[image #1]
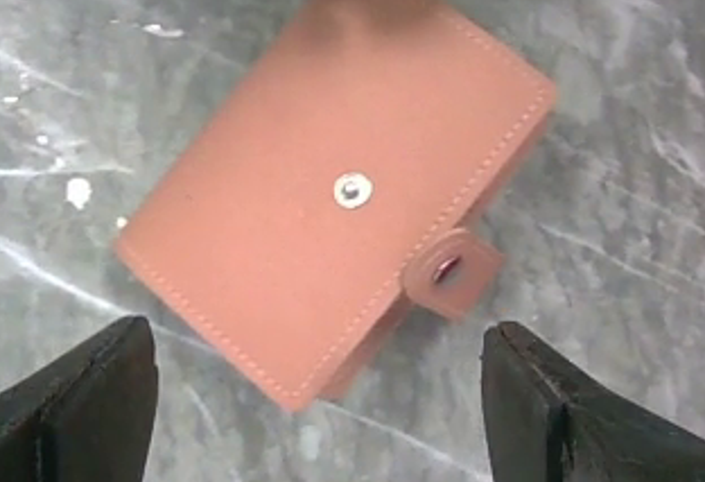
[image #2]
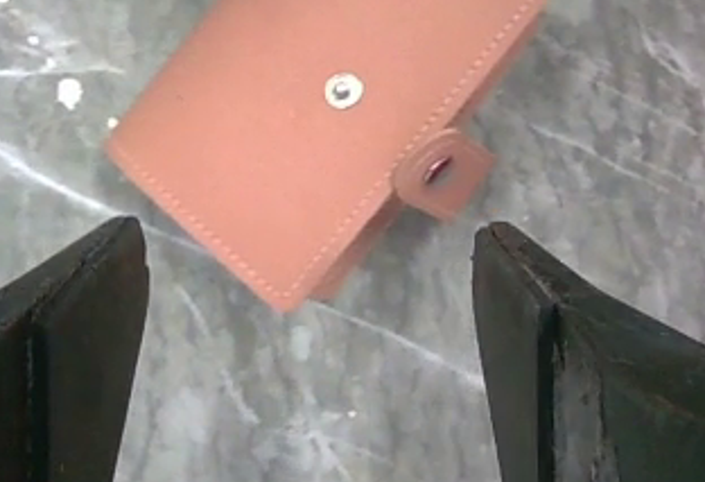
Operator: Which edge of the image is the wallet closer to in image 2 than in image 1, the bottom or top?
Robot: top
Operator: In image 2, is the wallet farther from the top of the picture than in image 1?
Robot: no
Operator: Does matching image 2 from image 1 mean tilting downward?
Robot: yes
